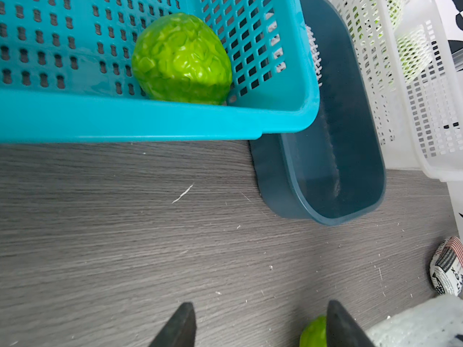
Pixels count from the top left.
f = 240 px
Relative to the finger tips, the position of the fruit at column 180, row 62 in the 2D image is higher.
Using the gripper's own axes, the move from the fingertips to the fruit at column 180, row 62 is 5.0 cm left, 7.9 cm up and 11.6 cm forward.
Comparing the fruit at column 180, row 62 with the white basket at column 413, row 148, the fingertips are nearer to the fruit.
